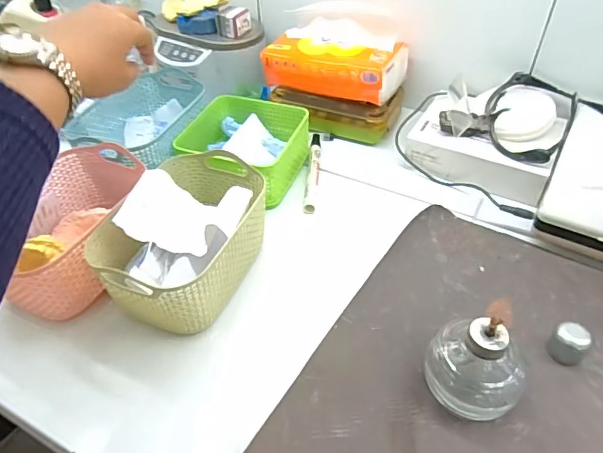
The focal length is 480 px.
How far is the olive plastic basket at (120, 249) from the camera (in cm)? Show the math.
Opposite edges: (237, 156), (126, 312)
Real span across the line of sight: about 18.4 cm
Apparent span = sqrt((237 - 126)^2 + (312 - 156)^2) = 191 px
Depth = focal length * real span / apparent span = 480 * 18.4 / 191 = 46.2 cm
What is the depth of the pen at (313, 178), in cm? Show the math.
Opposite edges: (317, 133), (308, 213)
Real span across the line of sight: about 10.2 cm
Apparent span = sqrt((317 - 308)^2 + (213 - 133)^2) = 81 px
Depth = focal length * real span / apparent span = 480 * 10.2 / 81 = 60.4 cm
